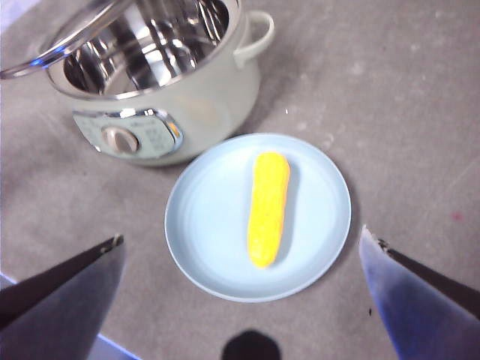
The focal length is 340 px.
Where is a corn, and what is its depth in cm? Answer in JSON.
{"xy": [268, 207], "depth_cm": 34.7}
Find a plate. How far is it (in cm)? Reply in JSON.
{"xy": [213, 224], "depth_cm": 38.0}
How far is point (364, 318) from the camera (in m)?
0.306
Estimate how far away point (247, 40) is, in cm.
37.5
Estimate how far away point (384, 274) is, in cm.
11.3
